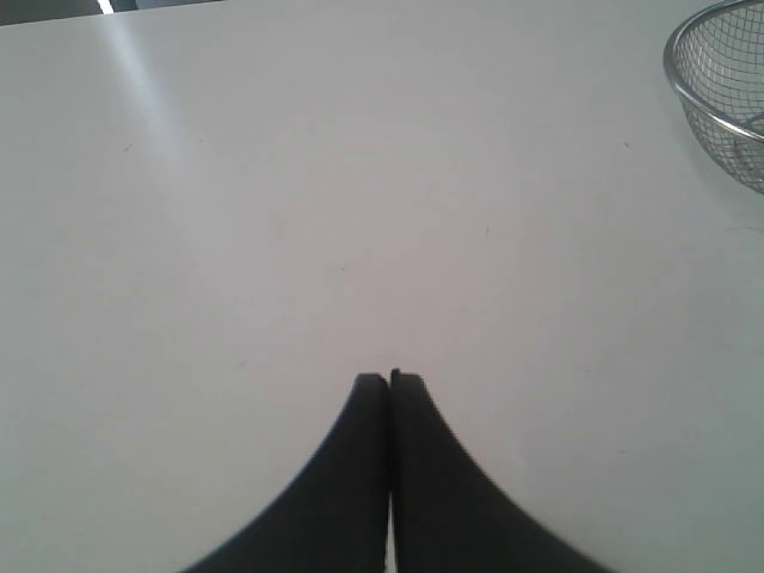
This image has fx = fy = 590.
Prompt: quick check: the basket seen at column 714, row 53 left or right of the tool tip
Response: Right.

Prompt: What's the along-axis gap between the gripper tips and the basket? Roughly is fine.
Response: 306 mm.

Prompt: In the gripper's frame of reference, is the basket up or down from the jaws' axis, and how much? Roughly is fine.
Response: Up by 62 mm.

